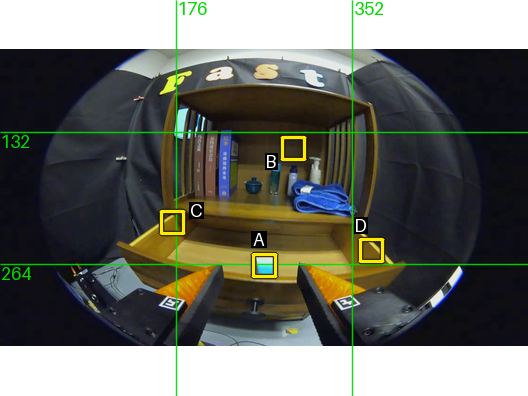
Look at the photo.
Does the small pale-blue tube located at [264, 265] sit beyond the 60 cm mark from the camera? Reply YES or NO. NO
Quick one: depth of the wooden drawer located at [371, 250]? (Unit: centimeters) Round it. 25 cm
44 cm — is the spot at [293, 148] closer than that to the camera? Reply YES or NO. NO
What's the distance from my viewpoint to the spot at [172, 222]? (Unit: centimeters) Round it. 35 cm
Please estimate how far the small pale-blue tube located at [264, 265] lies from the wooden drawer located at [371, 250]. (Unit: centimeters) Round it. 24 cm
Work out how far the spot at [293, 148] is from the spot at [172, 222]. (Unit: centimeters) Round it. 58 cm
